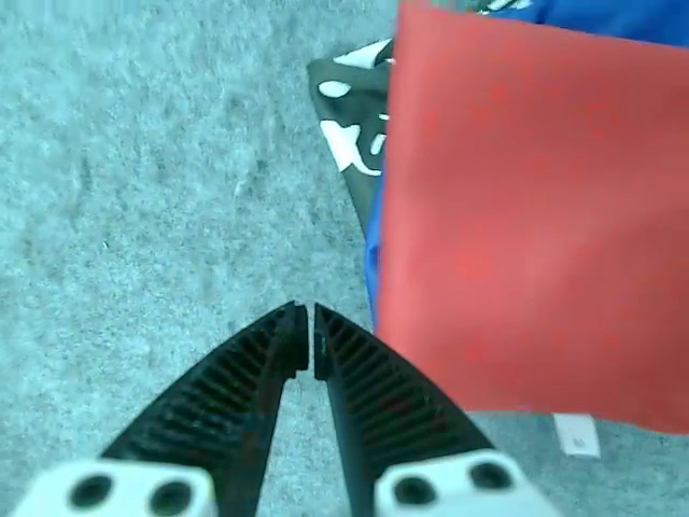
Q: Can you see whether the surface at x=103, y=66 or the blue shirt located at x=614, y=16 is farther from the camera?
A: surface at x=103, y=66
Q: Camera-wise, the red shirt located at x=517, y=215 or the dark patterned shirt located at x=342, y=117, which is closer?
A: red shirt
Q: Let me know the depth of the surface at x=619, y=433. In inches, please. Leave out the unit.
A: 10.1
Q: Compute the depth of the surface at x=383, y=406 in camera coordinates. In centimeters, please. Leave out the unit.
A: 9.6
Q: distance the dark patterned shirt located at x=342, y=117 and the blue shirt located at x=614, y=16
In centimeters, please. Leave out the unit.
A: 10.9
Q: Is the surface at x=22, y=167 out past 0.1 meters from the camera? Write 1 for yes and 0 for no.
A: 1
